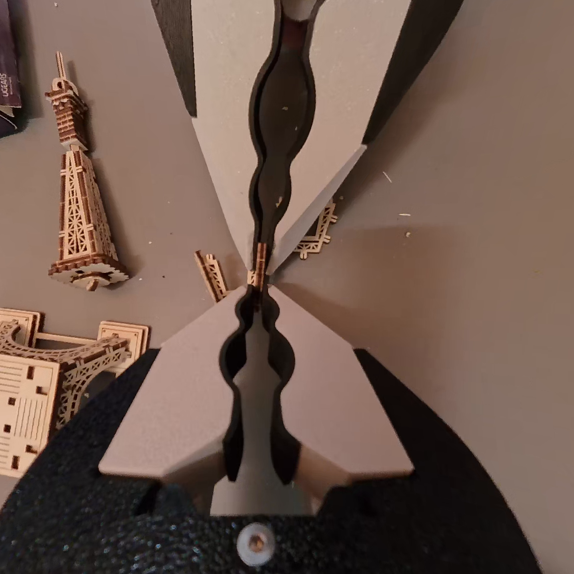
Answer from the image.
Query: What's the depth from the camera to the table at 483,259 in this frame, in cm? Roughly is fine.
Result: That's 17 cm.
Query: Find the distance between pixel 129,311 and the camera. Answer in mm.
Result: The camera is 160 mm from pixel 129,311.
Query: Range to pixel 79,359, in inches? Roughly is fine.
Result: Approximately 5 in.
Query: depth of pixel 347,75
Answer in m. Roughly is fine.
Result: Estimated at 0.11 m.
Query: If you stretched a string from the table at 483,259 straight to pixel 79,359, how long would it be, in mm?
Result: It comes to 192 mm.
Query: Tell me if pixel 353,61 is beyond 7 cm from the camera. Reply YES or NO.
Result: YES
